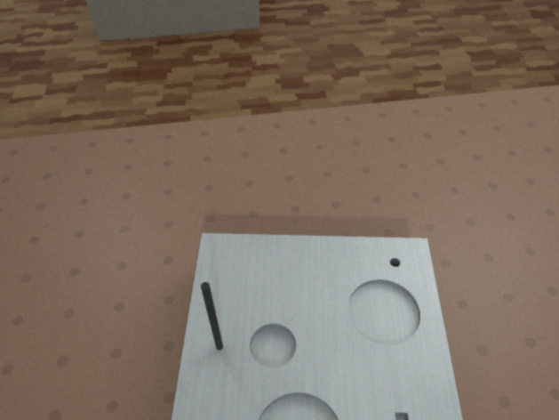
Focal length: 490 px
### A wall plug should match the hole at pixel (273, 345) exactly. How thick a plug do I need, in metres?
0.027 meters

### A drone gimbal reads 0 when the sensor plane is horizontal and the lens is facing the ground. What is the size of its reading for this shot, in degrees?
39°

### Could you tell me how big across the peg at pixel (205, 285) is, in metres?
0.004 meters

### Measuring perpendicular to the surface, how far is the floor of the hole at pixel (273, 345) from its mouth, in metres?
0.007 meters

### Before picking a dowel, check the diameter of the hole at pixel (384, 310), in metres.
0.044 meters

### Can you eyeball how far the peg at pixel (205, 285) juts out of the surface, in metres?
0.069 meters

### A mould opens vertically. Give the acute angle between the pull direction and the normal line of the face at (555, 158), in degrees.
0°

